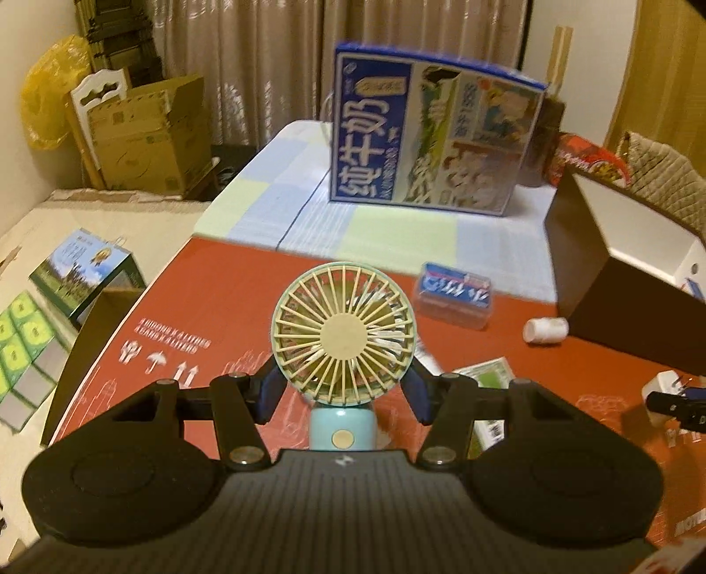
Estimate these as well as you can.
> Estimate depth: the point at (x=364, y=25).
The point at (x=364, y=25) sits 107.9 cm from the camera.
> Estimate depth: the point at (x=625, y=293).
The point at (x=625, y=293) sits 25.1 cm from the camera.
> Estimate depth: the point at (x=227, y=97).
The point at (x=227, y=97) sits 143.9 cm from the camera.
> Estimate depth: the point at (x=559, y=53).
The point at (x=559, y=53) sits 68.4 cm from the camera.
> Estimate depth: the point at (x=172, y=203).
The point at (x=172, y=203) sits 93.7 cm from the camera.
